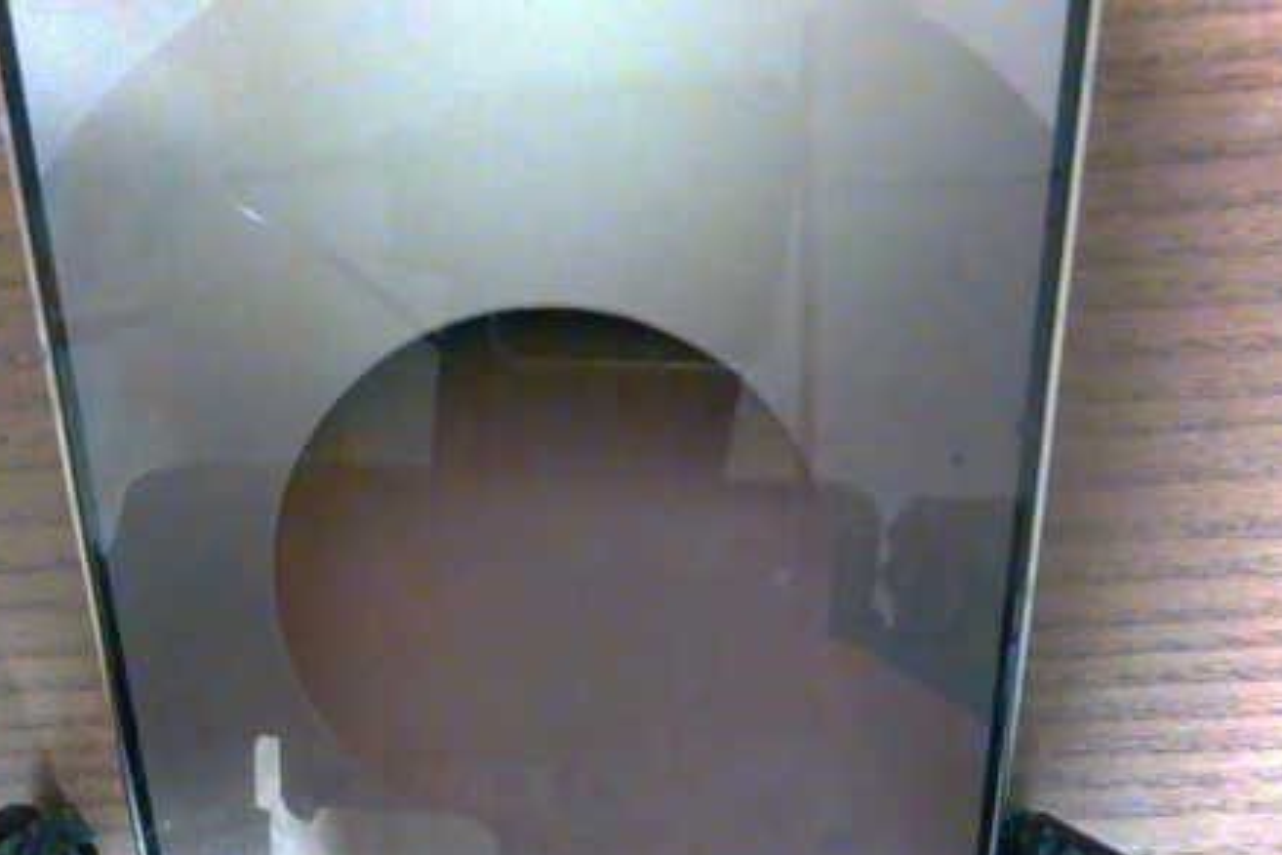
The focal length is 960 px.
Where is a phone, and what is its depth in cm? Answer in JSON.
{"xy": [554, 291], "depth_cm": 7.9}
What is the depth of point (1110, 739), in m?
0.092
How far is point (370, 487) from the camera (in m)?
0.084
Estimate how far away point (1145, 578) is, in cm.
8.7
